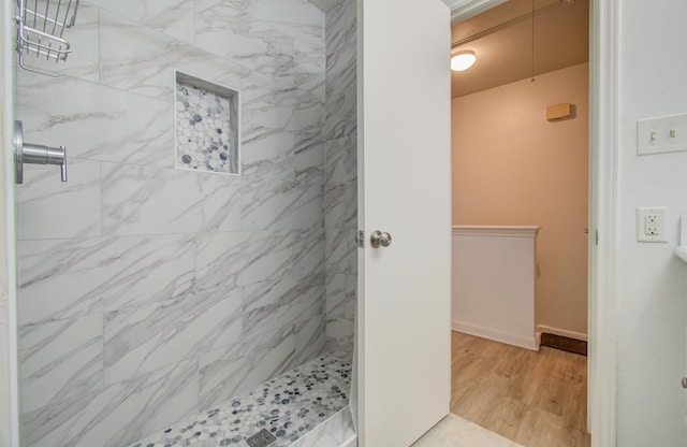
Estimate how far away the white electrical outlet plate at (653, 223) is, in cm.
104.4
